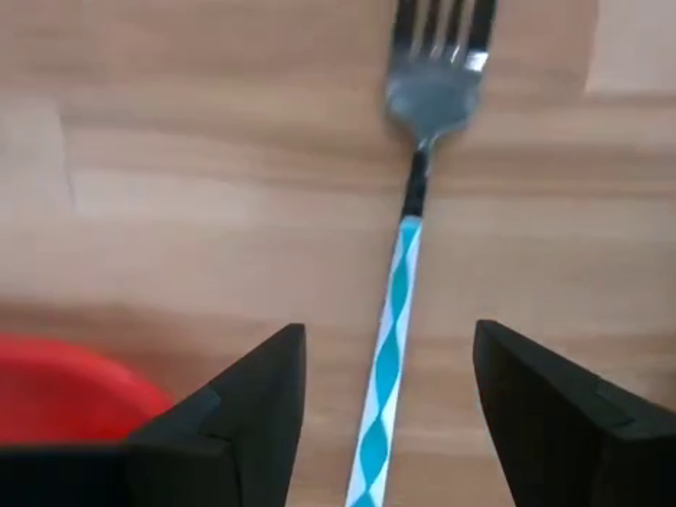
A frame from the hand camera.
(1) So, is the fork at pixel (440, 49) currently left of my fingers?
A. Yes
B. No
Solution: B.
(2) As the frame is displayed, does the teal-and-white handle at pixel (375, 434) sit down or up from the fork at pixel (440, 49)?
A. down
B. up
Solution: A.
(3) In the direction the gripper is pointing, would moving 0.03 m take the fingertips beyond the teal-and-white handle at pixel (375, 434)?
A. No
B. Yes
Solution: A.
